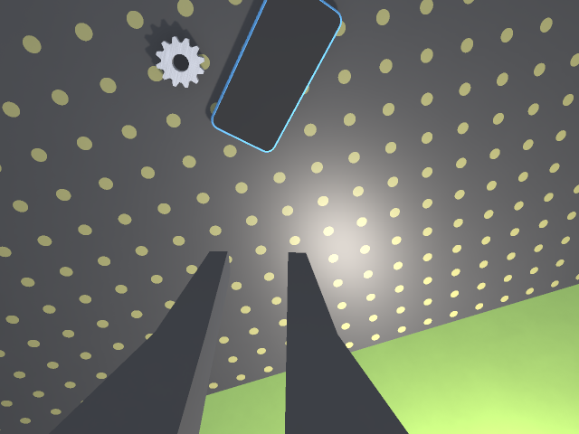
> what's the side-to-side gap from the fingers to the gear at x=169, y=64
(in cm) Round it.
left: 10
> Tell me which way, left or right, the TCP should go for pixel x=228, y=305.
left
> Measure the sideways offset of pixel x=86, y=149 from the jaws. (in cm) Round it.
left: 19
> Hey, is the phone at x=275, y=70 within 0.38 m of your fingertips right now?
Yes
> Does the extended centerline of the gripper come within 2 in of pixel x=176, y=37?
No
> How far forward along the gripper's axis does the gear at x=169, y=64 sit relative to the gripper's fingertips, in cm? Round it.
24
